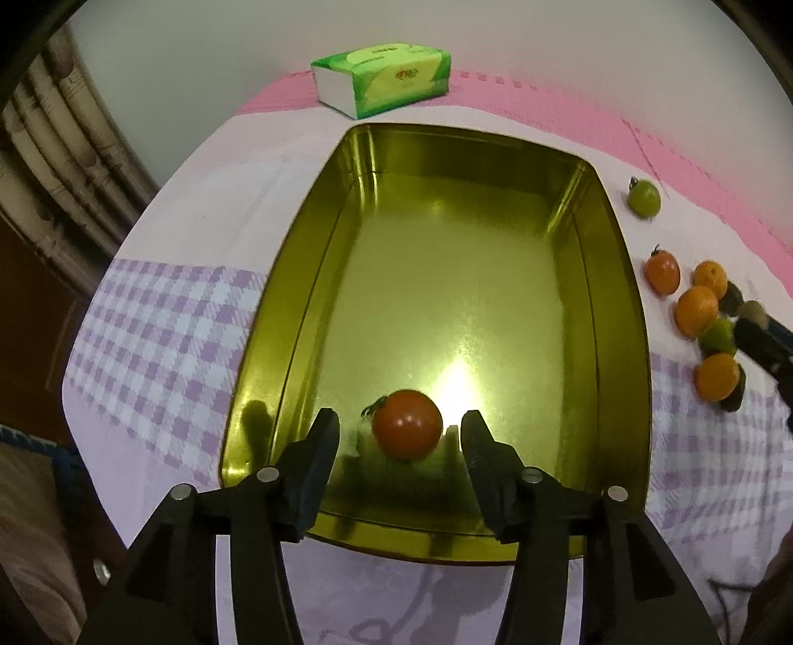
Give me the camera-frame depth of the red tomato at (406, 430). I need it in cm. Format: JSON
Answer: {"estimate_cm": 12.1}
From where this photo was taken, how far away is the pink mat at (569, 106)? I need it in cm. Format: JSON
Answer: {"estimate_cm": 27.7}
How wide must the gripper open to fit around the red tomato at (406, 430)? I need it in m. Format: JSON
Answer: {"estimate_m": 0.030}
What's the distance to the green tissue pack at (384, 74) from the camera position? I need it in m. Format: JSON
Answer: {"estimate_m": 0.217}
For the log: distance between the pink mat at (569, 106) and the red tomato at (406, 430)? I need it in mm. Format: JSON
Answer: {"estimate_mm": 448}
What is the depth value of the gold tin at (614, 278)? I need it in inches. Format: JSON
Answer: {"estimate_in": 5.3}
